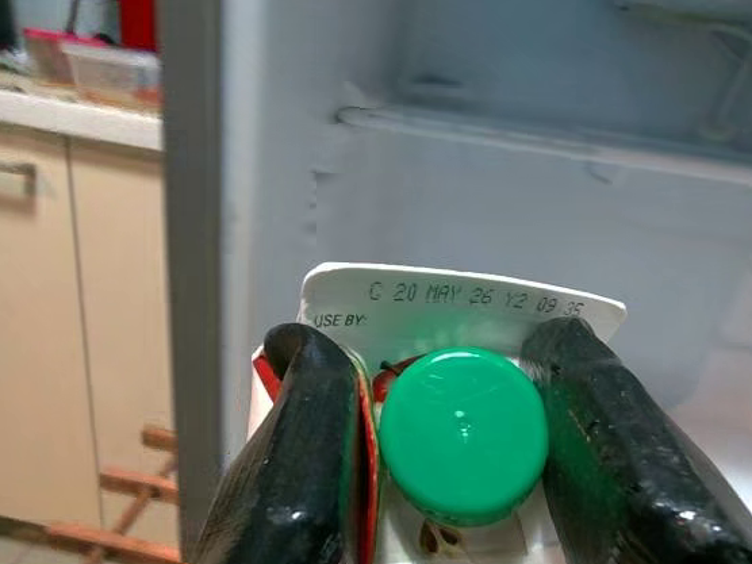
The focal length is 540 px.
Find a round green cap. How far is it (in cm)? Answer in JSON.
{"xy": [465, 433], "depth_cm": 8.4}
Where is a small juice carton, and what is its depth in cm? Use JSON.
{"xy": [465, 541], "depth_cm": 9.2}
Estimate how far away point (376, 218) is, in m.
0.368
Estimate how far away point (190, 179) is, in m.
0.191
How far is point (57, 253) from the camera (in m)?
0.713
